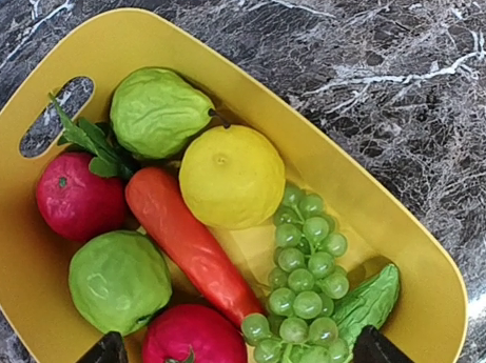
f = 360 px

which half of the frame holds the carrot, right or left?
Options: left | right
left

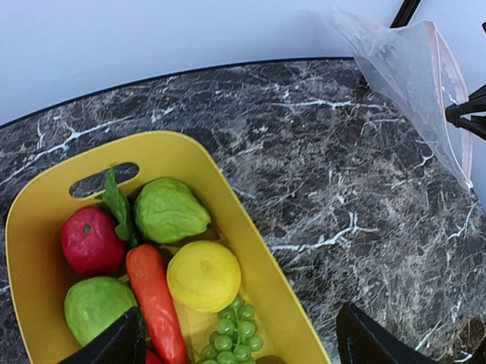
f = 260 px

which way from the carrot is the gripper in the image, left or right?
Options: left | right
right

